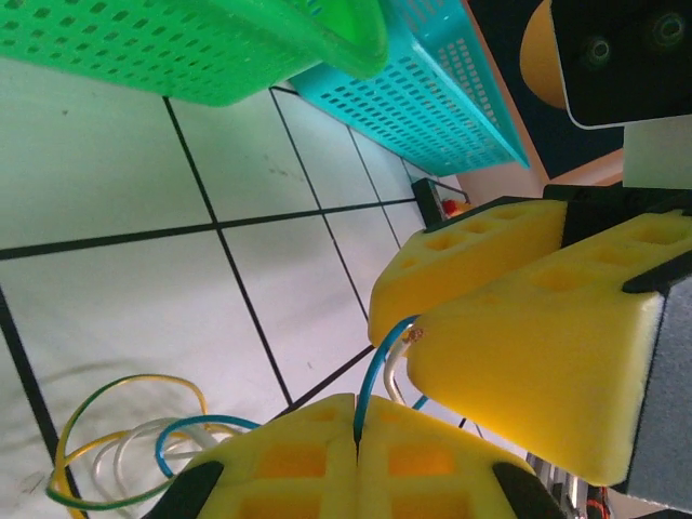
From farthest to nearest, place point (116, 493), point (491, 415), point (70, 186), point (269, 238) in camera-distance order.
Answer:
point (269, 238)
point (70, 186)
point (116, 493)
point (491, 415)

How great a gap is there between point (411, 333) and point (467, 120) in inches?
13.52

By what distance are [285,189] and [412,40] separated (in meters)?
0.119

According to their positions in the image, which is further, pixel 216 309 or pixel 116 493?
pixel 216 309

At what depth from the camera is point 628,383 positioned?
0.067 metres

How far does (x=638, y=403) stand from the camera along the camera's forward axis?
0.224 ft

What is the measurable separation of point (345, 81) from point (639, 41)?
22.7 cm

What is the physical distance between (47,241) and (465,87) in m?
0.538

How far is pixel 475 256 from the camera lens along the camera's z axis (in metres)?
0.109

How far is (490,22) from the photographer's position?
2.128 feet

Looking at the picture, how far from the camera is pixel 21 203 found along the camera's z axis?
0.148 m

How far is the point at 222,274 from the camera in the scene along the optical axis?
209 mm

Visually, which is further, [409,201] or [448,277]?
[409,201]

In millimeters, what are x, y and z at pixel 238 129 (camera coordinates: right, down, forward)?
(-65, -81, 261)

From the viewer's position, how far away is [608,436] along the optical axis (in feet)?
0.225

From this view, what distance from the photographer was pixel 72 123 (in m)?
0.175

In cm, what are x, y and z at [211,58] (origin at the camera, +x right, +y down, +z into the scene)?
(-5.6, -8.6, 18.1)
